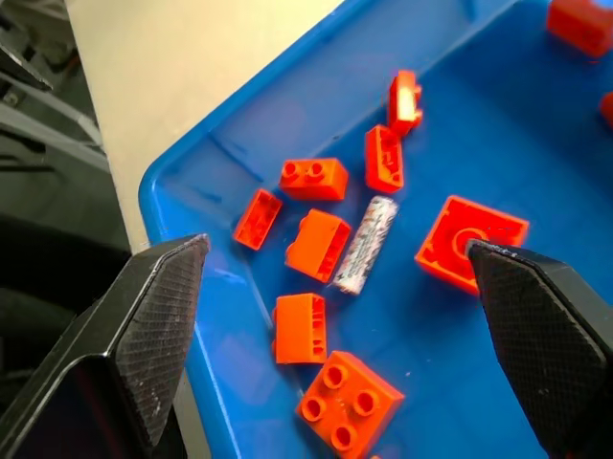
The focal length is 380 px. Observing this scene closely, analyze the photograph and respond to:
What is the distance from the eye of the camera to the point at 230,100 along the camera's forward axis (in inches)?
7.09

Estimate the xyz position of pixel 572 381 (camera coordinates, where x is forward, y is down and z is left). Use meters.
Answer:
(0.062, 0.025, -0.045)

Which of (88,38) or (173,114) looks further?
(88,38)

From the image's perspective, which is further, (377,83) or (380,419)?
(377,83)

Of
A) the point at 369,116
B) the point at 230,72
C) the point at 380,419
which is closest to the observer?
the point at 380,419

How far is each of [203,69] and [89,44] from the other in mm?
215

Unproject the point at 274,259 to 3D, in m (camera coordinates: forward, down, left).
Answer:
(0.209, 0.016, 0.015)

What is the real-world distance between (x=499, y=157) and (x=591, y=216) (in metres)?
0.045

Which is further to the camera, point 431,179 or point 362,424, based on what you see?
point 431,179

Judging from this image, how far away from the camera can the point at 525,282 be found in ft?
0.246

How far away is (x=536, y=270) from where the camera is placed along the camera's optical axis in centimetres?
7.4

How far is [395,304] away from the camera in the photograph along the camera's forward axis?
0.173 meters

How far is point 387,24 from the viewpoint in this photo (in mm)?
175

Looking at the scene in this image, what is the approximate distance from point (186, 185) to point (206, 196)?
0.043 ft

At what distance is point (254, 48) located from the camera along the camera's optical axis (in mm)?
287

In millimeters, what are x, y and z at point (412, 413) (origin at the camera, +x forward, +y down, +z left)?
(155, 76, -46)

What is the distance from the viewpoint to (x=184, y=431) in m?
0.195

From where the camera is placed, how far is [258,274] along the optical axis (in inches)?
8.28

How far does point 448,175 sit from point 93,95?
0.360 metres

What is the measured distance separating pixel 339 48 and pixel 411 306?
4.88 inches

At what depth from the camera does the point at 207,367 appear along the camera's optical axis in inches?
5.45

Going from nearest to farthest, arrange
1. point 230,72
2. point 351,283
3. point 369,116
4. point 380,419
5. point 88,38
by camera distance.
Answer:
point 380,419, point 351,283, point 369,116, point 230,72, point 88,38

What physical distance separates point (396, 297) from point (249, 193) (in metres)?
0.100
